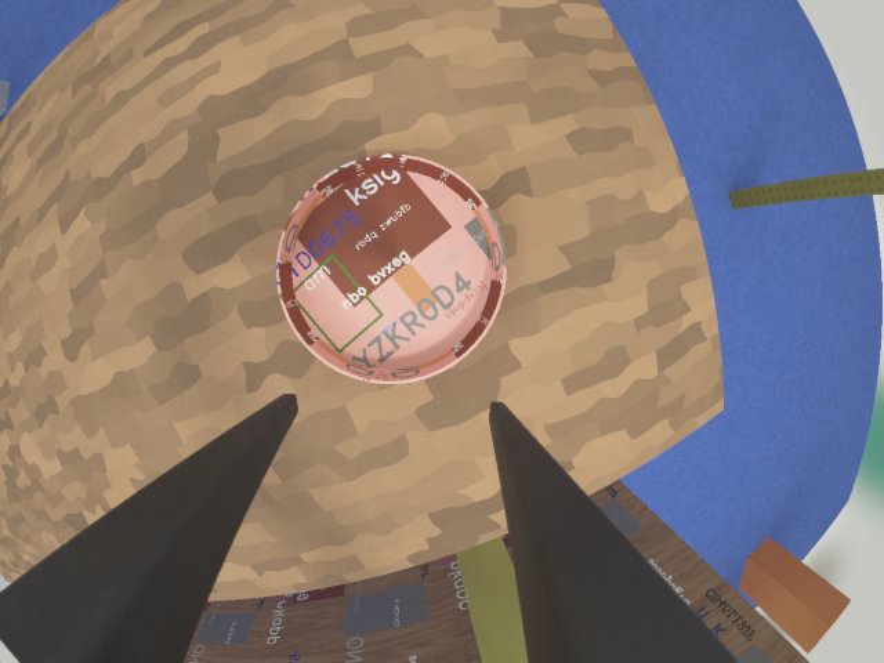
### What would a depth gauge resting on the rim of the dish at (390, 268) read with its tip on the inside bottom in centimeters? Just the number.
2.0

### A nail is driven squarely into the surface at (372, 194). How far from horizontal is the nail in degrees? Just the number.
90

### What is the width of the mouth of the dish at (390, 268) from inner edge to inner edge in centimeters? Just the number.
12.5

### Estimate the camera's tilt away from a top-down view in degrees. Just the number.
11

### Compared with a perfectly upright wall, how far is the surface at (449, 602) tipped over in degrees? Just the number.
0

